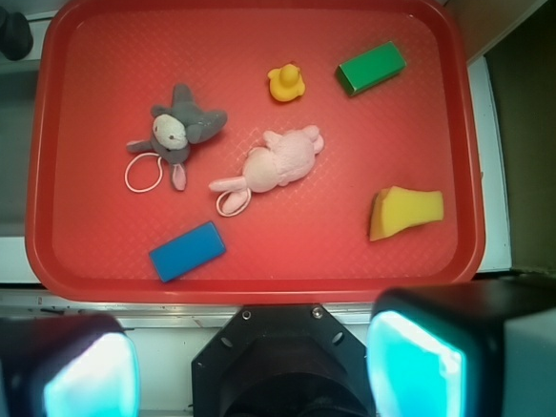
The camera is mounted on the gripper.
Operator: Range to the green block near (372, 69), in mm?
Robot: around 287 millimetres
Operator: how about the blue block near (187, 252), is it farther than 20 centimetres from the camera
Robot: yes
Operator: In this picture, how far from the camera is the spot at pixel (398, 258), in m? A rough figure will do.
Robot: around 0.29 metres
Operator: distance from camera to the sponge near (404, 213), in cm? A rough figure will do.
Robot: around 27 centimetres
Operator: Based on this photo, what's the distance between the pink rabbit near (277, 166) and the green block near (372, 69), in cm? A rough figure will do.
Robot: around 13 centimetres
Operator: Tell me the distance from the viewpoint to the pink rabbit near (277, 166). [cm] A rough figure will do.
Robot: around 25 centimetres
